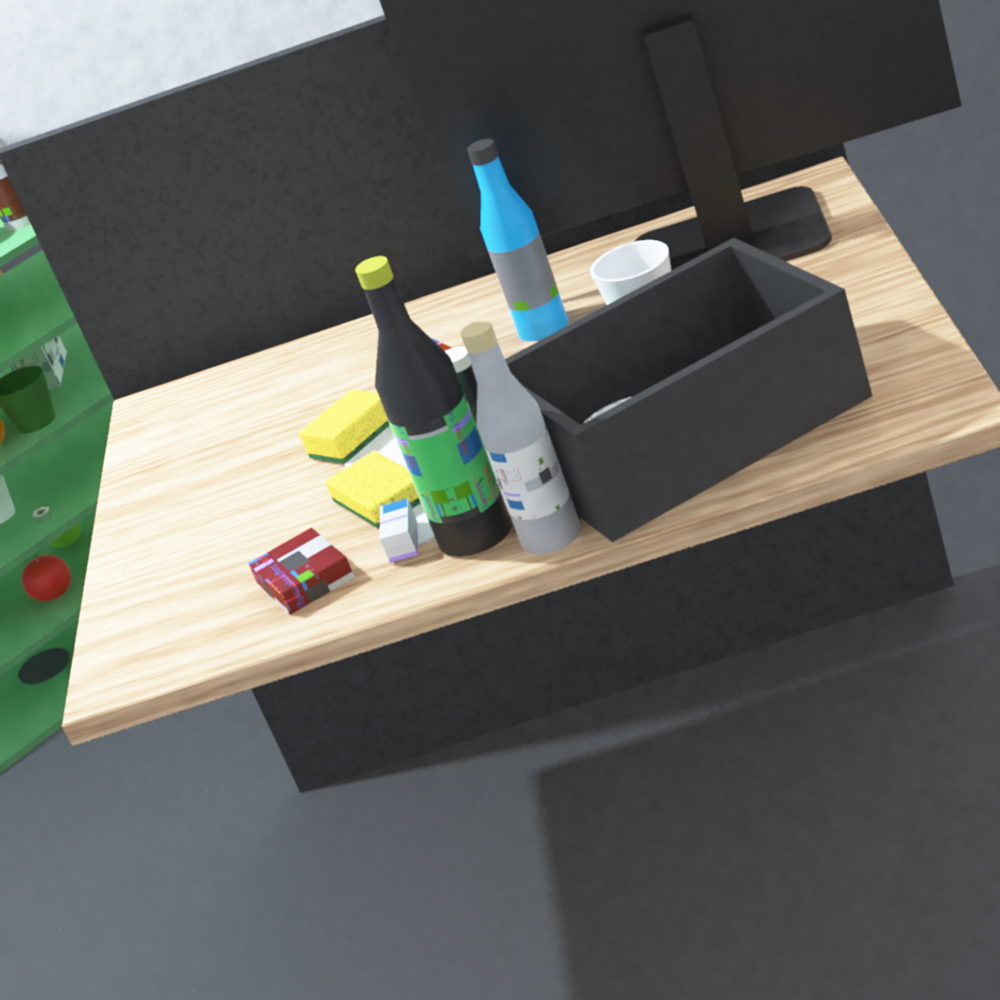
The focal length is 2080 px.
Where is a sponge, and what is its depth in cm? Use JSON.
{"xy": [372, 486], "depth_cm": 212.2}
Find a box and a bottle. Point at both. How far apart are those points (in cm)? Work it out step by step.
Box: at (301, 570), depth ≈ 203.1 cm
Bottle: at (519, 448), depth ≈ 190.7 cm
Difference across the image ≈ 24.1 cm
Depth difference = 203.1 - 190.7 = 12.4 cm
Straight-line distance = √(difference across the image² + depth difference²) = √(24.1² + 12.4²) = 27.1 cm
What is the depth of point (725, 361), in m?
1.924
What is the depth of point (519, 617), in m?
2.839
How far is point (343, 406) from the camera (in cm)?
227.8
